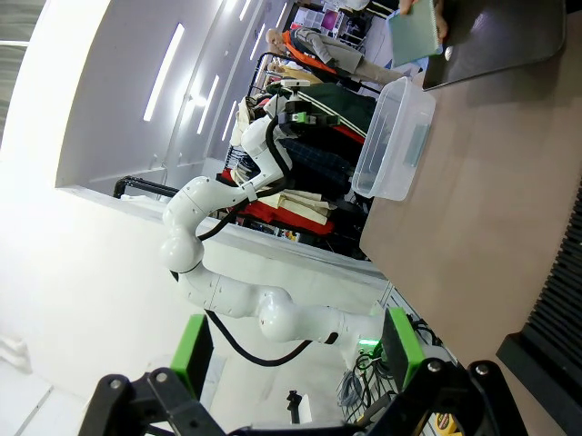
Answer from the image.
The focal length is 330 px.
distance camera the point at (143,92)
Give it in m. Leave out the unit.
2.79
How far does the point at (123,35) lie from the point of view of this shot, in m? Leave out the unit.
1.97
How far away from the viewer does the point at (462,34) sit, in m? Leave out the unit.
0.51
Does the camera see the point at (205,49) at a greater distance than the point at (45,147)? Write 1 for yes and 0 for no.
1
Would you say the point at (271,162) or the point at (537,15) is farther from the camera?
point at (271,162)
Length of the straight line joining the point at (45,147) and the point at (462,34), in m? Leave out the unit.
2.37
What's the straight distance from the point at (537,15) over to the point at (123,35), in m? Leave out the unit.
2.60
